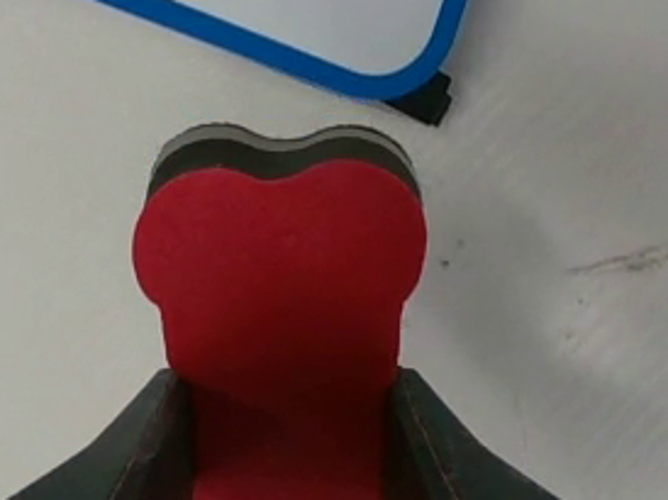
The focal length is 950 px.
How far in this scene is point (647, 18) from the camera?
0.798 feet

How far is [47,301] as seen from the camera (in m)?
0.287

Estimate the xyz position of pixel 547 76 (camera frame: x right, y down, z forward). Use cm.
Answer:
(5.4, -4.5, 24.9)

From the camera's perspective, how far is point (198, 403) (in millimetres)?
140

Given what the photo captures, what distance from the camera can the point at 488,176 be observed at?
250mm

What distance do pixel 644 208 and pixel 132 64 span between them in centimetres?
15.2

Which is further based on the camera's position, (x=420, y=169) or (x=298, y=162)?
(x=420, y=169)

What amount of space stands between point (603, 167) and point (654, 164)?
1.2 centimetres

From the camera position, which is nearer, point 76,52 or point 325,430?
point 325,430

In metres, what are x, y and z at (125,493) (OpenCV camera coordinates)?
(-0.021, 0.024, 0.092)

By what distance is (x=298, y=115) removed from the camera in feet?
0.880

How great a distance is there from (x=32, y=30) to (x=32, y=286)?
8.1cm

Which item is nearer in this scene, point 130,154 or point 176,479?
point 176,479

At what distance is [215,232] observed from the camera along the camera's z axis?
13.0cm

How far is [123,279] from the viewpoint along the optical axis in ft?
0.917

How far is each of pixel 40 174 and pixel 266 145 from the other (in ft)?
0.558

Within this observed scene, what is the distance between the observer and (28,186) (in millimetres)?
293

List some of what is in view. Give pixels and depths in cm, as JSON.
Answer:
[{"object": "red bone-shaped eraser", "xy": [281, 271], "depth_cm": 13.0}]
